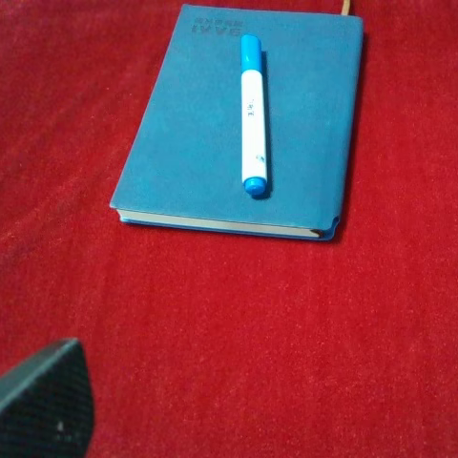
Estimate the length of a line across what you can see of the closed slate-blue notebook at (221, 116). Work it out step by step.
True size ≈ 15.2 cm
Opposite edges: (146, 109), (352, 130)
Size in the image = √((352 - 146)² + (130 - 109)²) = 207 px
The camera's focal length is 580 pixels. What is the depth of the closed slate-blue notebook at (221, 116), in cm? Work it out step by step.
Distance from the camera = focal length × true size / size in the image = 580 × 15.2 / 207 = 42.6 cm
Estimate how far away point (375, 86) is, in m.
0.46
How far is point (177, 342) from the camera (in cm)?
34.9
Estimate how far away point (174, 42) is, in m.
0.46
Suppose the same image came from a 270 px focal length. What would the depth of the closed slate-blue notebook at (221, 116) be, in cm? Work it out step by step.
Distance from the camera = focal length × true size / size in the image = 270 × 15.2 / 207 = 19.8 cm
